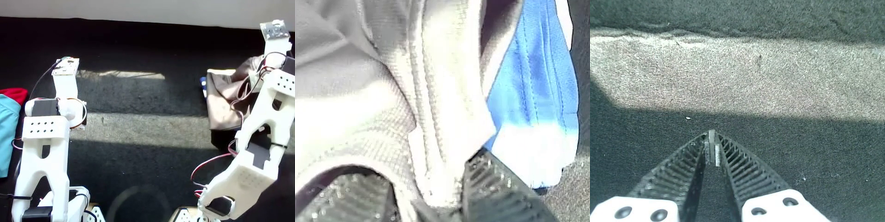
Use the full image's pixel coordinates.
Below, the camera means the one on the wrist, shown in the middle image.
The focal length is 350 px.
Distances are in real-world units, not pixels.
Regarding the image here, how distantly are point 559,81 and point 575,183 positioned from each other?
0.361ft

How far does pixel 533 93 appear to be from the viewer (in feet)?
0.642

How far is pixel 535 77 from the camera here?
0.195 m

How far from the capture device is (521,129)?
19.7 centimetres

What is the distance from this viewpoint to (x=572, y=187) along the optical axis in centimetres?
27.3

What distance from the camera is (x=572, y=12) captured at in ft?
0.834

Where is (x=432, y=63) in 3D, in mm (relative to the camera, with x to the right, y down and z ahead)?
(-4, -18, 131)

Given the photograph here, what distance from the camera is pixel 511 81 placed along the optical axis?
196mm

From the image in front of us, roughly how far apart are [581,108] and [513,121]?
0.095 metres

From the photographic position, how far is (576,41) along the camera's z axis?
257 millimetres

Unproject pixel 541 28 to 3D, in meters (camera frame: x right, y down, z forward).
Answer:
(0.056, -0.046, 0.192)

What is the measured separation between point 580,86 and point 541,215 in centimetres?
19.4

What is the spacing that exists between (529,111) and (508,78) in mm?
22

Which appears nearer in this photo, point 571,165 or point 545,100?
point 545,100

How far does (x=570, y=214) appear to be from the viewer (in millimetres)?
277

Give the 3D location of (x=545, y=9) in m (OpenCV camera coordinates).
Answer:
(0.058, -0.057, 0.193)

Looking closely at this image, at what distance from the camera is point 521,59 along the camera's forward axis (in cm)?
19.4

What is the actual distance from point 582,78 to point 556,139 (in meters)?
0.088

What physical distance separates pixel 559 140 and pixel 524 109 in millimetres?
26
